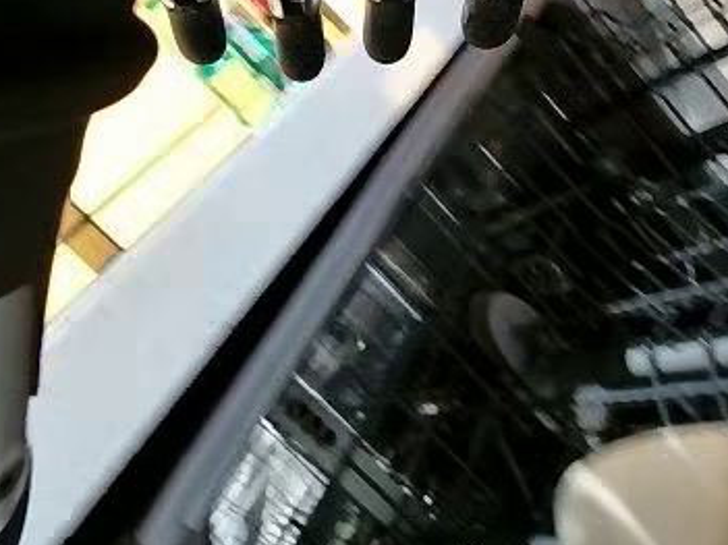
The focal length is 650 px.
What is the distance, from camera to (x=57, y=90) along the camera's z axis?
0.052 metres

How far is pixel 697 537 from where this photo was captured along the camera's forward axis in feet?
0.657

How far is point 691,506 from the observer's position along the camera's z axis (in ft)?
0.657

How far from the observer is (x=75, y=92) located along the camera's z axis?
5.3 centimetres

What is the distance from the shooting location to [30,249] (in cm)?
6.2

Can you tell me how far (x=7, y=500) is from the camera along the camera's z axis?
7.9 cm

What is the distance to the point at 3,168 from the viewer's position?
53 millimetres

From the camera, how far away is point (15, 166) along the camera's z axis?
0.054 m
